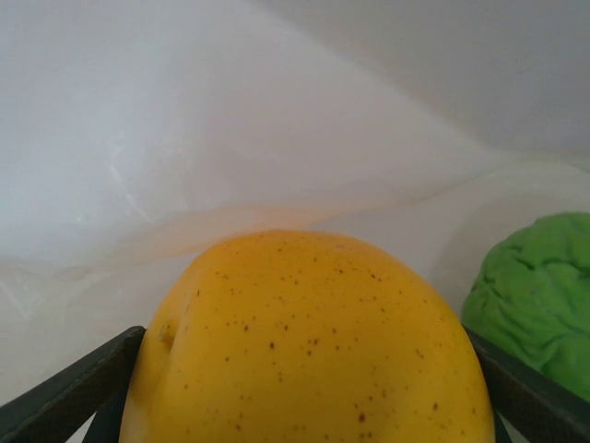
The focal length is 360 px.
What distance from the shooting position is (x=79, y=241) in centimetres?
24.3

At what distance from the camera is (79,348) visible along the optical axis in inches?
7.66

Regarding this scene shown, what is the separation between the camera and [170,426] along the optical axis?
61 millimetres

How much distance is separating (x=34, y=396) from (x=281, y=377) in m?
0.045

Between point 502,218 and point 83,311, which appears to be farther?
point 83,311

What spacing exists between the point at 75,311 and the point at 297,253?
0.191 meters

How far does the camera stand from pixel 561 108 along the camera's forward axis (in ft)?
0.636

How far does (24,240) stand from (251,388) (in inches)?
10.95

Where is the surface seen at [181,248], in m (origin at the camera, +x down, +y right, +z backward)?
(0.018, -0.067, -0.220)

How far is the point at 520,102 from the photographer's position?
7.99 inches

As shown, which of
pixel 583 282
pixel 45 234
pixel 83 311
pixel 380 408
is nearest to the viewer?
pixel 380 408

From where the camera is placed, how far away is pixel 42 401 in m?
0.062

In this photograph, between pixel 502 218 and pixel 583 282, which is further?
pixel 502 218

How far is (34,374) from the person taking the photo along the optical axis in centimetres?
19.3

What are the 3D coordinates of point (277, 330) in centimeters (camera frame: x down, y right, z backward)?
(2.0, -0.3, -6.6)

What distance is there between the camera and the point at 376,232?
0.185 meters

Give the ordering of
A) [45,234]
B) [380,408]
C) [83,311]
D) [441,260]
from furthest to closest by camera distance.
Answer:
1. [45,234]
2. [83,311]
3. [441,260]
4. [380,408]

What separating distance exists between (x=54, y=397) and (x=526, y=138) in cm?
22.5

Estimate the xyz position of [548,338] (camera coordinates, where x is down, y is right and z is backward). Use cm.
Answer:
(2.8, 6.0, -8.4)

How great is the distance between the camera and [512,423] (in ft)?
0.232

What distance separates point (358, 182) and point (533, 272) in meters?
0.125

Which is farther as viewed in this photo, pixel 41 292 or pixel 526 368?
pixel 41 292
